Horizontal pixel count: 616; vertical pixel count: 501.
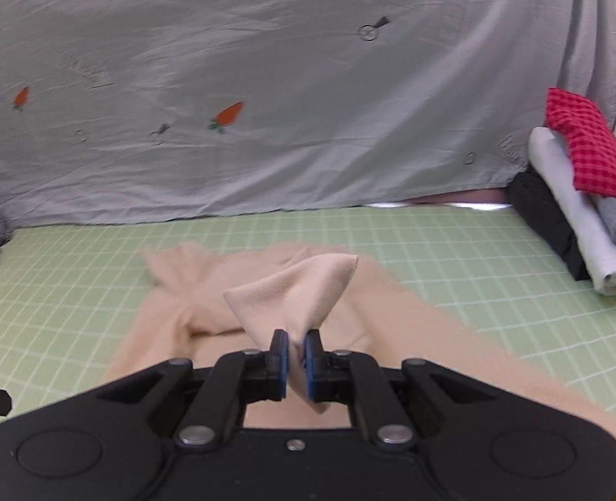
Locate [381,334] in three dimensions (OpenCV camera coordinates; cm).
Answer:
(7.8, 8.8, 34.4)

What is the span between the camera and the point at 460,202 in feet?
1.972

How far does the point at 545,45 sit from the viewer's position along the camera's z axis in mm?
411

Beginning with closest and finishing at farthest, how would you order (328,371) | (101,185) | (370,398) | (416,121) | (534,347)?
(370,398) < (328,371) < (534,347) < (416,121) < (101,185)

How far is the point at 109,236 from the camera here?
56.0 centimetres

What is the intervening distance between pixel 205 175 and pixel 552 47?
704mm

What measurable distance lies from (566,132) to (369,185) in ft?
1.182

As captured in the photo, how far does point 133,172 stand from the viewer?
0.596m

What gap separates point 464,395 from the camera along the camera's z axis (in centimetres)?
7.1

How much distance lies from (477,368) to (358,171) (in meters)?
0.398

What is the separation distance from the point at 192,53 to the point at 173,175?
23.4 centimetres

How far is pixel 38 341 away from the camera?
0.326 meters

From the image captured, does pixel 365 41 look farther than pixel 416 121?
No

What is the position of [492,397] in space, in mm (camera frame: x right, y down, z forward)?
(43, 34, 64)

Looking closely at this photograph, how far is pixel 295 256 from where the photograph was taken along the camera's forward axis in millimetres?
470

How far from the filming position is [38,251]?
0.530 m

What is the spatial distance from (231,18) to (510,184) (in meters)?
0.583

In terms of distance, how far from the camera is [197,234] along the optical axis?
545mm

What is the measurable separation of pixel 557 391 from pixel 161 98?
703 mm

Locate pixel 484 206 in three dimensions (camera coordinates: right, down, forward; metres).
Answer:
(0.346, -0.086, 0.594)

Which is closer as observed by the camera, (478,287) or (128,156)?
(478,287)

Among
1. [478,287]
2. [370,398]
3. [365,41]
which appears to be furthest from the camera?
[365,41]

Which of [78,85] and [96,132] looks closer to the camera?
[78,85]
